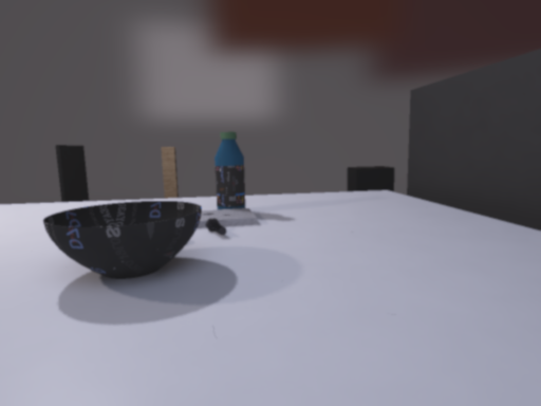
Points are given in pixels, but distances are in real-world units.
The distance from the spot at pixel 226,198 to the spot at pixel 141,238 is 14.4 inches.
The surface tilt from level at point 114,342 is 0°.
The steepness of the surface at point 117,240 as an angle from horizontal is 71°.
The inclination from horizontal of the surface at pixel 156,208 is 76°.
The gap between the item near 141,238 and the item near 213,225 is 3.2 inches.
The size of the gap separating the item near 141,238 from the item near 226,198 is 9.2 inches.
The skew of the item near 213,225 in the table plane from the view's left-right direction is 64°.
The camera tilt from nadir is 81°.
